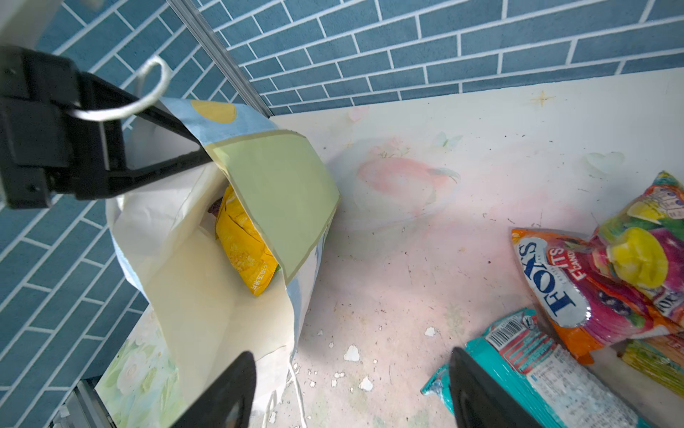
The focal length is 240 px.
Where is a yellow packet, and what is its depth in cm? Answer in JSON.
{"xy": [253, 260], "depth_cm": 33.6}
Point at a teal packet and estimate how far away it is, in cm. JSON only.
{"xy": [561, 394], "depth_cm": 19.1}
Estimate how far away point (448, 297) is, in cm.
29.3
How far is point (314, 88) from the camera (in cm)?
61.5
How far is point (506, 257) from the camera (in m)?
0.289
